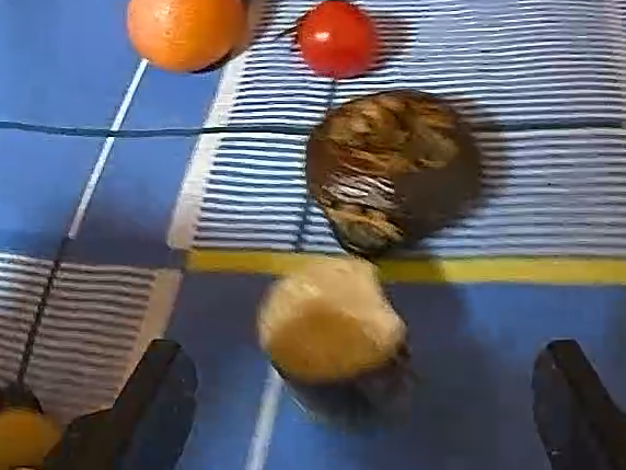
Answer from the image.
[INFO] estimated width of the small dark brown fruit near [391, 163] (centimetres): 4.4
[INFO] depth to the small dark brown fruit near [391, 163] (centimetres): 16.8
